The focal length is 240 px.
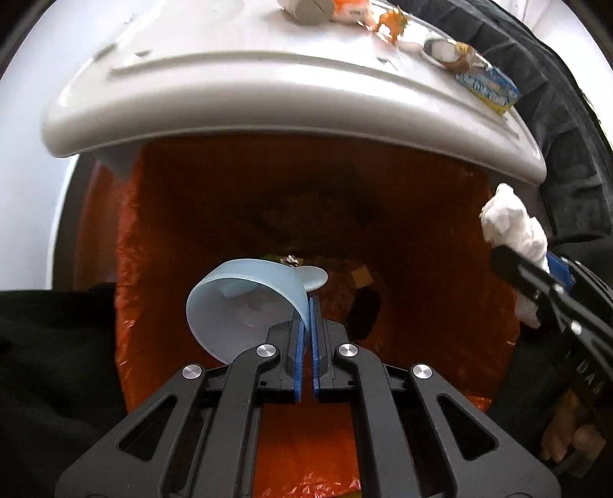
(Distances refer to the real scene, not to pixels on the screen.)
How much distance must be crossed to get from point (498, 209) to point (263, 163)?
0.16 metres

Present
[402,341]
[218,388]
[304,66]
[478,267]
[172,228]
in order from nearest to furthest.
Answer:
[218,388], [304,66], [172,228], [478,267], [402,341]

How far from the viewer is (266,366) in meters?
0.07

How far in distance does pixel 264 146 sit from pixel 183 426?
168 millimetres

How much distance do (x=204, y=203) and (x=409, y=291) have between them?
1.047 ft

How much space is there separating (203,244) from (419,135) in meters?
0.24

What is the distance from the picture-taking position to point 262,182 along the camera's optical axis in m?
0.20

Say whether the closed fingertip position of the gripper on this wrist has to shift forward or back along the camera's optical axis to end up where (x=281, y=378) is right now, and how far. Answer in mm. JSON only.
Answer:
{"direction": "back", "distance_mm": 62}

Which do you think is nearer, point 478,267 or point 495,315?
point 495,315

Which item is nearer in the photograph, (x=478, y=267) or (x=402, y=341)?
(x=478, y=267)

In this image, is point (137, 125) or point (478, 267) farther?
point (478, 267)

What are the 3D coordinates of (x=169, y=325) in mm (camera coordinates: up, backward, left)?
(-59, -154, 109)

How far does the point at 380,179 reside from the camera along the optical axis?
0.21 metres

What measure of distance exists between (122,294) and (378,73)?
24.3 centimetres

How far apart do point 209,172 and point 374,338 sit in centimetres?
37.6

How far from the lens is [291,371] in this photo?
0.07 m

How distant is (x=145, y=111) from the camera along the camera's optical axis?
0.09m

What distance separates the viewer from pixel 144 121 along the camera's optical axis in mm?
96

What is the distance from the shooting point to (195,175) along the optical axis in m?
0.17

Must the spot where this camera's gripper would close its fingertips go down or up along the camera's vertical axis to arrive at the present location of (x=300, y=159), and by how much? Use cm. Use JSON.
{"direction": "up", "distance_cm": 10.6}

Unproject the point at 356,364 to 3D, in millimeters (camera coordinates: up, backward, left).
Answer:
(-37, -69, -15)

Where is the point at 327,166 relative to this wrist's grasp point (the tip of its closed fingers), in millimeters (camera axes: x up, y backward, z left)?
(105, -58, -16)

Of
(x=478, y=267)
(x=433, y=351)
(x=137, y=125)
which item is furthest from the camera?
(x=433, y=351)

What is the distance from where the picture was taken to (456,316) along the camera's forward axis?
0.832ft

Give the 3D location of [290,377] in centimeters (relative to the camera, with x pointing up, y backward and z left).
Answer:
(-4.2, -6.9, 0.6)

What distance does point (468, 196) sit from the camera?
0.23 metres

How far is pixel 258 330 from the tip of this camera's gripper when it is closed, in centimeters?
3.8
